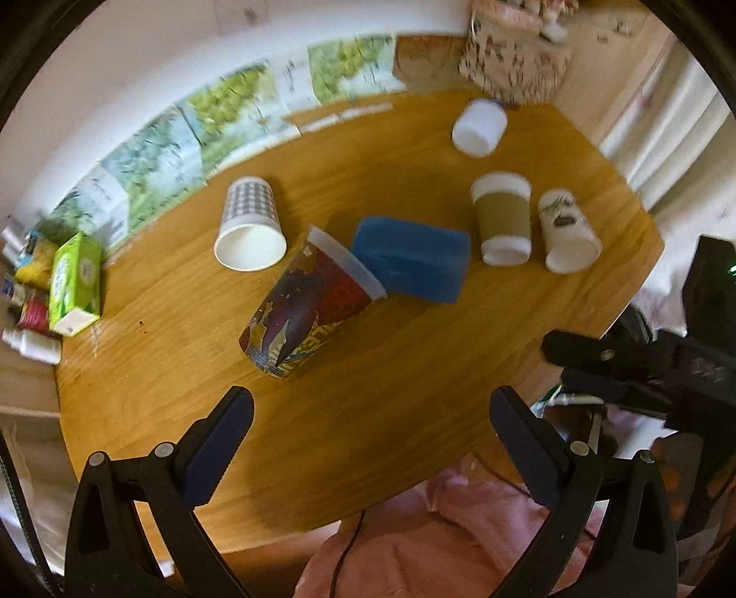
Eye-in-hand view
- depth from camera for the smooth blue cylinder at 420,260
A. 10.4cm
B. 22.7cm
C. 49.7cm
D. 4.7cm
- B
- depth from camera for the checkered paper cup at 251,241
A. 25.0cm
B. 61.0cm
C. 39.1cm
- A
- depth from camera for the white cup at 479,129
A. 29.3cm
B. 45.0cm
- A
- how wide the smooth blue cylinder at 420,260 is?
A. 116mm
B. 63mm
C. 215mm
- B
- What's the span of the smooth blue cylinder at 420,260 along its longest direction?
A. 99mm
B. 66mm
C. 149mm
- A
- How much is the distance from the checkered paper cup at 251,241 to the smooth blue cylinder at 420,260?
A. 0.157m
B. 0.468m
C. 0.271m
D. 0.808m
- A
